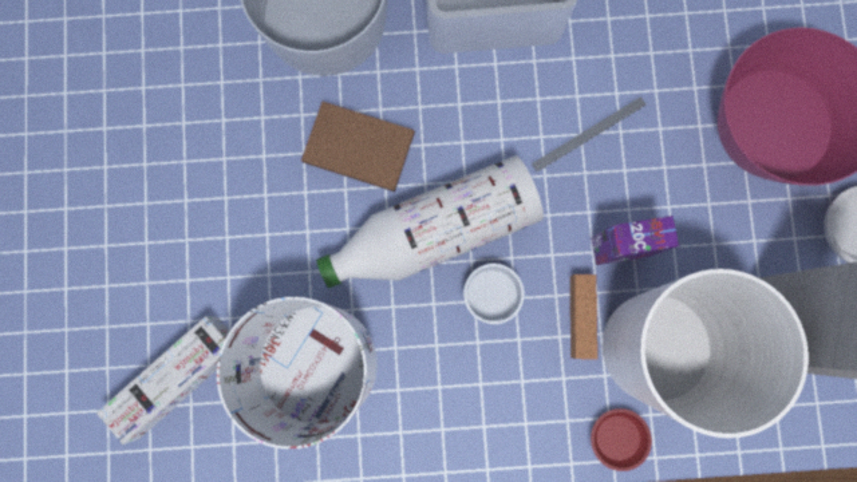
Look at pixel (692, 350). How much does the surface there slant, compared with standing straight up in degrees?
Approximately 90 deg.
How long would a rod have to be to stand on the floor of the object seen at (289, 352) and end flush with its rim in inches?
Approximately 5.1 inches.
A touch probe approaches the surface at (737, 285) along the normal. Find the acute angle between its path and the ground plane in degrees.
Approximately 3 deg.
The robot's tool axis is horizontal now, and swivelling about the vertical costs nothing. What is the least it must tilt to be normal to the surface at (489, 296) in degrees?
Approximately 90 deg.
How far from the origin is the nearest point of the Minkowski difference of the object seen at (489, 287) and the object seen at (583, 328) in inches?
Approximately 1.9 inches.
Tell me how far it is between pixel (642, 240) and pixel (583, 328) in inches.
Approximately 4.1 inches.
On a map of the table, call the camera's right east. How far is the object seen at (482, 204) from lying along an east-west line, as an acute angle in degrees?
Approximately 23 deg.
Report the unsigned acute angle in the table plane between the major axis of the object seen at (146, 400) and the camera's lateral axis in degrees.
Approximately 42 deg.
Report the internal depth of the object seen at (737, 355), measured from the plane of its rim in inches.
Approximately 6.3 inches.
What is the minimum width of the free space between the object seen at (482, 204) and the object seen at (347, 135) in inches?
Approximately 0.9 inches.
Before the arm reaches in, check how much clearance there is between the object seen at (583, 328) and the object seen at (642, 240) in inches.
Approximately 0.5 inches.
